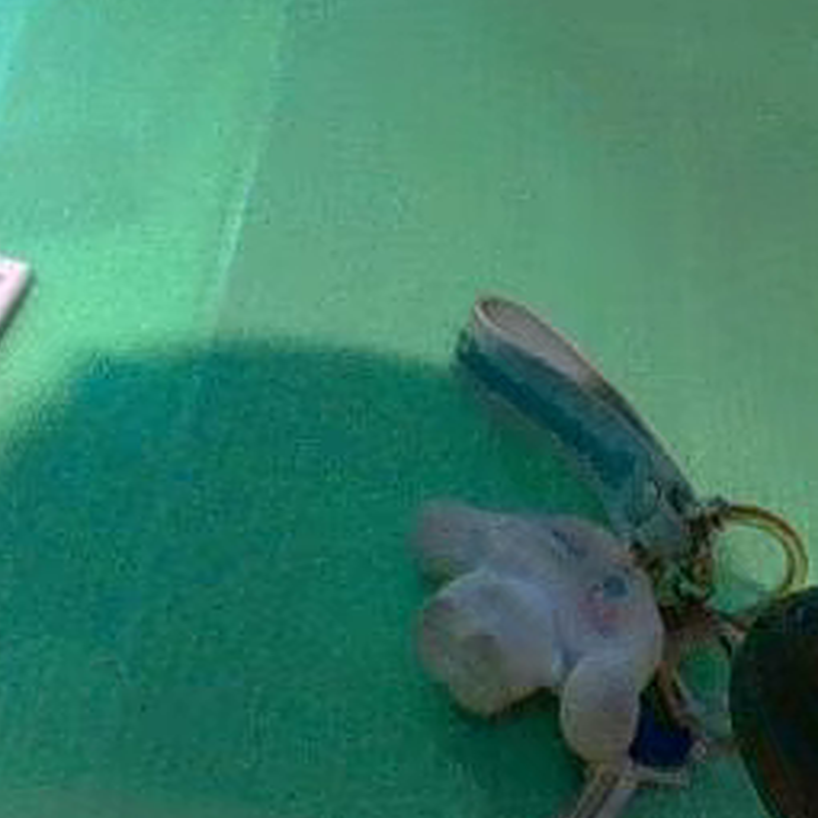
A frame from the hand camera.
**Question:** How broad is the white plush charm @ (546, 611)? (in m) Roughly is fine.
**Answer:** roughly 0.04 metres

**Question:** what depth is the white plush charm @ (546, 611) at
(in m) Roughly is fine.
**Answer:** roughly 0.22 metres

